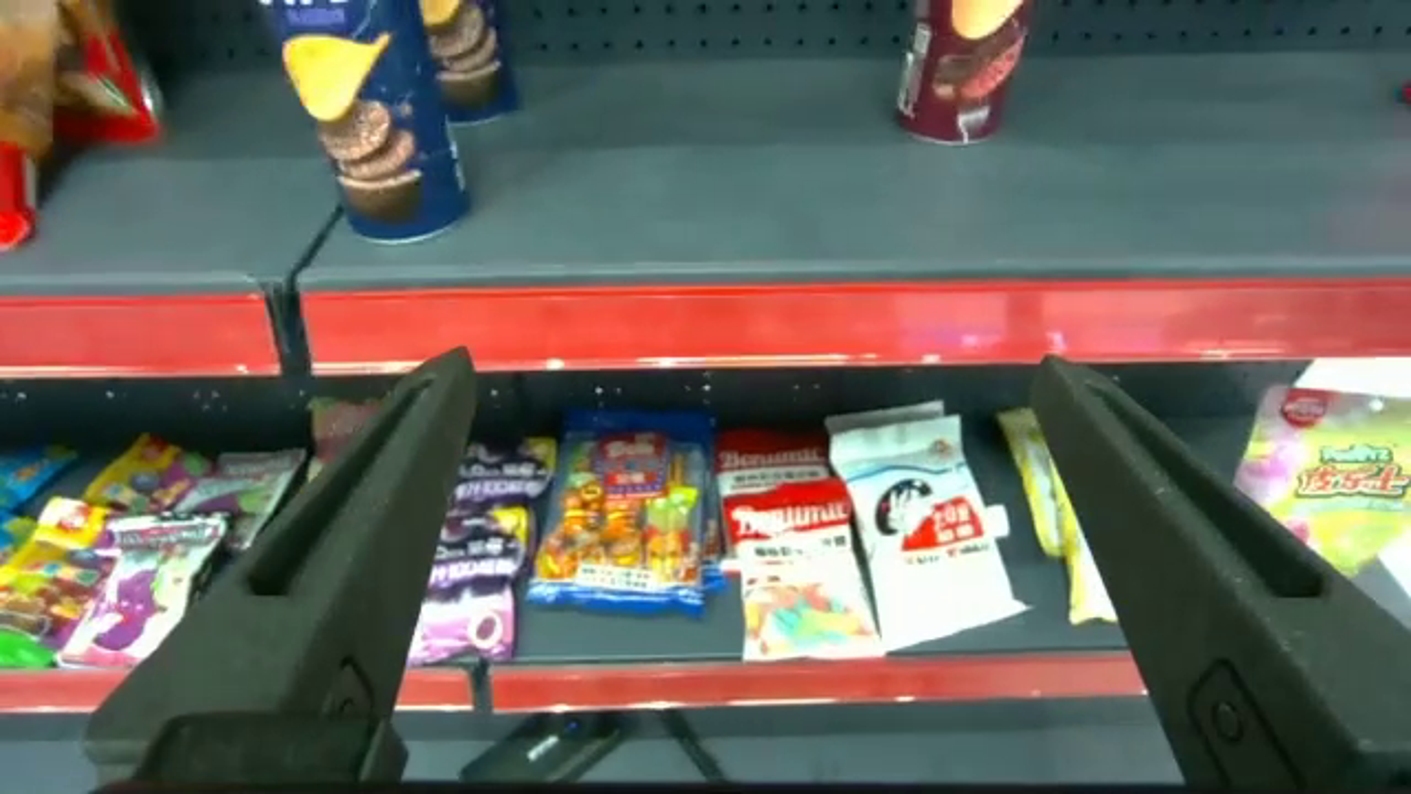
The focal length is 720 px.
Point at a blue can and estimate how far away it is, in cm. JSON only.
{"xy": [356, 47], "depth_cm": 31.5}
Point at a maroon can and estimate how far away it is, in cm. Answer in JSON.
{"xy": [962, 65], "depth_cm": 42.5}
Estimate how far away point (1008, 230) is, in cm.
37.7
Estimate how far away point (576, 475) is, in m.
0.75
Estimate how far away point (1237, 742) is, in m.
0.08
